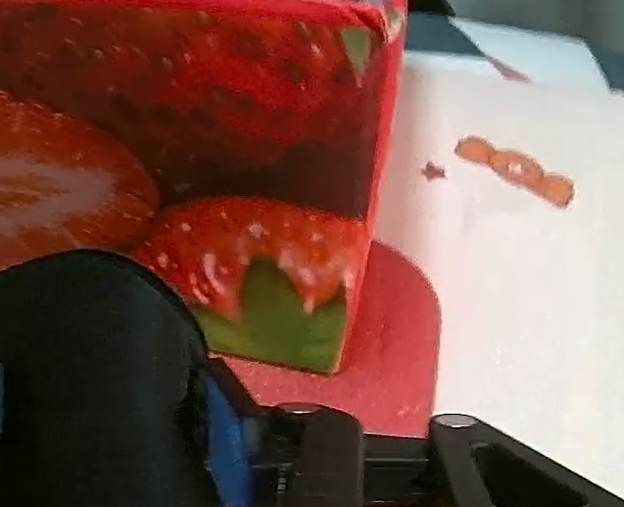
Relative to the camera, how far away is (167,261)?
21.4 centimetres

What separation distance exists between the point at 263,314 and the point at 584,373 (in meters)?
0.12

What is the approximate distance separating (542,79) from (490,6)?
0.86 metres

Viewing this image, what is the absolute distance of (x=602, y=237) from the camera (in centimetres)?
30.3

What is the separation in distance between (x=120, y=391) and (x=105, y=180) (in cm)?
8.4

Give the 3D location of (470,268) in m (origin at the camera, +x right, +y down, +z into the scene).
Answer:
(0.064, 0.007, 0.283)

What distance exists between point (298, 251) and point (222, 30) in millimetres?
69

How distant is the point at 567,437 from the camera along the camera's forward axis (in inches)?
8.97

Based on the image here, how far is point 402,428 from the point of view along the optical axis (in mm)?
228

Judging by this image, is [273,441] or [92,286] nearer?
[273,441]

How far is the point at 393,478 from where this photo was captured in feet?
0.31

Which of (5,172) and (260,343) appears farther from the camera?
(260,343)

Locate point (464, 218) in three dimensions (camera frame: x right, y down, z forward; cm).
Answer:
(6.6, -1.4, 30.5)

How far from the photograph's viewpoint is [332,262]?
0.20 metres

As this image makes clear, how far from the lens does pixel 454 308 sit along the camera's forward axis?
0.27 meters

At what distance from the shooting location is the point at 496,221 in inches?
12.01

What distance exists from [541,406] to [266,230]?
0.383 ft

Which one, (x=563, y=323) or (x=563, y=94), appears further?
(x=563, y=94)

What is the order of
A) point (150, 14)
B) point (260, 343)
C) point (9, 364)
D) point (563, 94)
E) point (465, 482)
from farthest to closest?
point (563, 94) > point (260, 343) > point (150, 14) > point (9, 364) > point (465, 482)

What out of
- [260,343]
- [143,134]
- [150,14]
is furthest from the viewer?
[260,343]

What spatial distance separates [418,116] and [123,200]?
0.666ft

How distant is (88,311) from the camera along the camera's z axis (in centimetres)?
13.6

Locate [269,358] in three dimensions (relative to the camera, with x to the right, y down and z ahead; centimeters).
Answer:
(-1.3, 3.5, 23.9)
